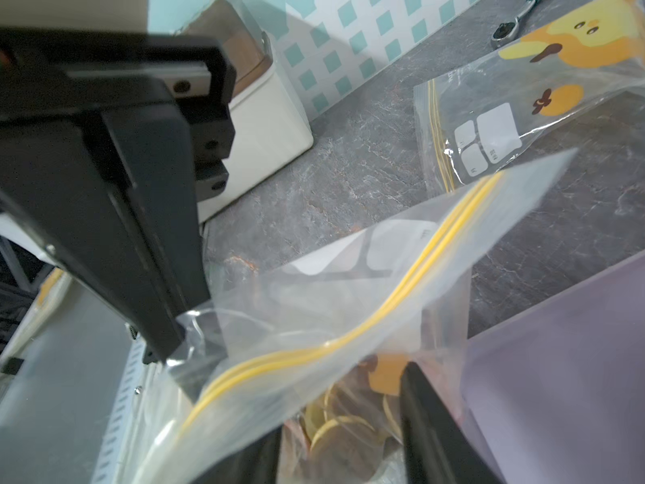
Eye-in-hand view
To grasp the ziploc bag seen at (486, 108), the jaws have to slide right.
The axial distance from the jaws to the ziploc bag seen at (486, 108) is 23.4 centimetres.
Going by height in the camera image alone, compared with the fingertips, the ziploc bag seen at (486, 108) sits higher.
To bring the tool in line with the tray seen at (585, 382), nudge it right.
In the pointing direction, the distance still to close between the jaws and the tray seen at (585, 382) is 4.8 centimetres.
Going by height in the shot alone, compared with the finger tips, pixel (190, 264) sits higher.
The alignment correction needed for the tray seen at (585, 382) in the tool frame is 14.8 centimetres to the right and 6.0 centimetres down.
